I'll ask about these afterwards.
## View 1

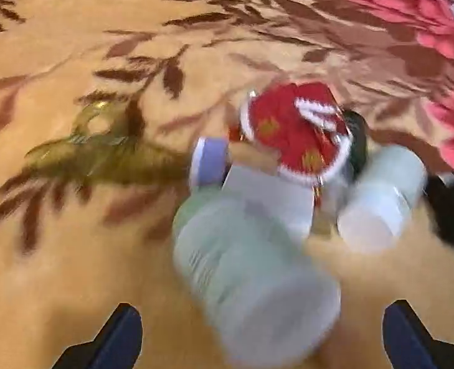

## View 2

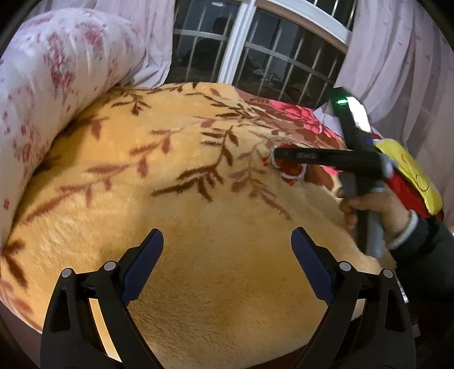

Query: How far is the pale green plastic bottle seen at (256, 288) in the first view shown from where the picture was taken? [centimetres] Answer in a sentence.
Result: Along the camera's viewing axis, the pale green plastic bottle seen at (256, 288) in the first view shown is 12.1 cm out.
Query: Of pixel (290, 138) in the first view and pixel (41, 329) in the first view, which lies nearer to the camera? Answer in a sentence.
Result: Weighing pixel (290, 138) in the first view against pixel (41, 329) in the first view for camera distance, the nearer is pixel (41, 329) in the first view.
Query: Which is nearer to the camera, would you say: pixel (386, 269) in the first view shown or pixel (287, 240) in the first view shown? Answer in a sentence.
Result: Between pixel (386, 269) in the first view shown and pixel (287, 240) in the first view shown, the lens is nearest to pixel (287, 240) in the first view shown.
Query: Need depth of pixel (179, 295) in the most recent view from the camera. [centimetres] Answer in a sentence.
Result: Pixel (179, 295) in the most recent view appears at a camera distance of 10.5 cm.
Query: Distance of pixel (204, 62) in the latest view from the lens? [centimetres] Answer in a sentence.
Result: Pixel (204, 62) in the latest view has a depth from the camera of 59.1 cm.
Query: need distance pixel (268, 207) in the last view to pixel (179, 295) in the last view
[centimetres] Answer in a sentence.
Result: Pixel (179, 295) in the last view lies at a distance from pixel (268, 207) in the last view of about 15.2 cm.
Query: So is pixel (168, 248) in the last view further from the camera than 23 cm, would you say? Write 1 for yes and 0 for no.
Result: 0
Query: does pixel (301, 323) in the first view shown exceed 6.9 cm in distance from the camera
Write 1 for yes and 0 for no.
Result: 1
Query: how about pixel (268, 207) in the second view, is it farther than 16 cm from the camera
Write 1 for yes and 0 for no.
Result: 1
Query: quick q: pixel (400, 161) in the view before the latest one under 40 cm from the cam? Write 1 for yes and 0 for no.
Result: 1
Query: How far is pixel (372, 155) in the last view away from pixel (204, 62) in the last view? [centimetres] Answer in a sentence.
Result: The actual distance between pixel (372, 155) in the last view and pixel (204, 62) in the last view is close to 70.8 cm.
